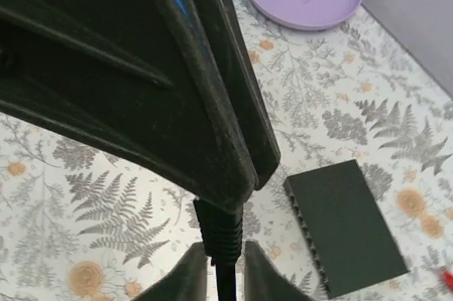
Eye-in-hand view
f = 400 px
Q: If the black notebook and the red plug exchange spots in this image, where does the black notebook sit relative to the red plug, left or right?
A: right
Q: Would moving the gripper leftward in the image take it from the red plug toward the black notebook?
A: yes
